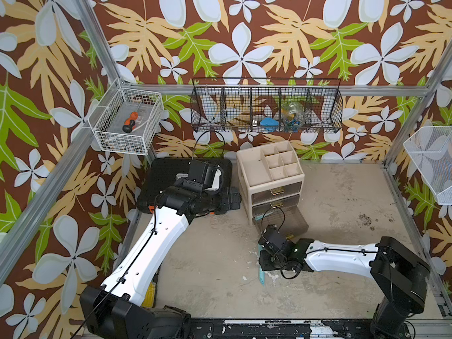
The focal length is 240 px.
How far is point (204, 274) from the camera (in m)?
0.882
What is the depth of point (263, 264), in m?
0.780
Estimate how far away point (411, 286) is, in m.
0.464
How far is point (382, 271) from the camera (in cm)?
46.1
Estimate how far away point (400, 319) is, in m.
0.560
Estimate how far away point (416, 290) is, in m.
0.460
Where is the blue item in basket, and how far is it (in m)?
(269, 123), 0.969 m
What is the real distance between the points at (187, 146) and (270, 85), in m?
0.514
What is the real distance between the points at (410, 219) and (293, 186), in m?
0.606
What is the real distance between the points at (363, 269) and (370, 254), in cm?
3.4
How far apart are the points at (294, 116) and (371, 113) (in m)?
0.354
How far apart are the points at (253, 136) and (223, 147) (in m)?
0.171
